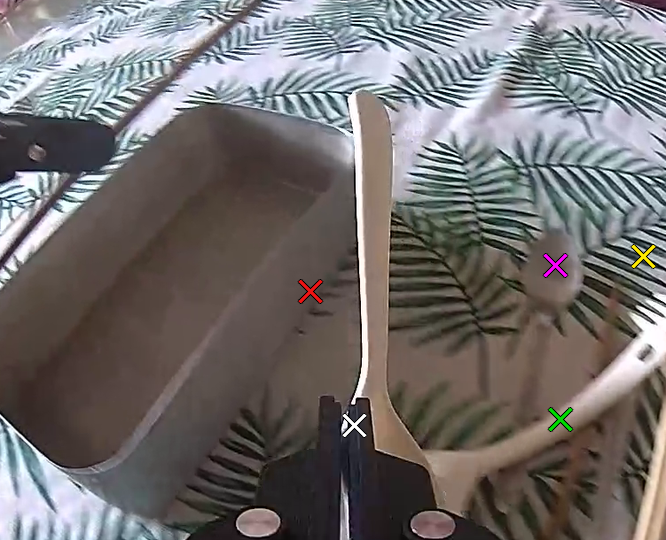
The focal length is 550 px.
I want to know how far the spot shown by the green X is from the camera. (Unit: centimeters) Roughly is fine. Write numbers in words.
twenty-one centimetres

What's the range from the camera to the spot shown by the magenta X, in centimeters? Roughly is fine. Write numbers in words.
twenty-six centimetres

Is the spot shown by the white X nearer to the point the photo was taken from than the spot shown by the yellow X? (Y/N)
Y

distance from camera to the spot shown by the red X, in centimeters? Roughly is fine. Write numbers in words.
twenty-seven centimetres

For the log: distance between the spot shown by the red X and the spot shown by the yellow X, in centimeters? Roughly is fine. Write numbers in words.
eighteen centimetres

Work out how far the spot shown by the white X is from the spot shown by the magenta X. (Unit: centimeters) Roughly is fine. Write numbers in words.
nineteen centimetres

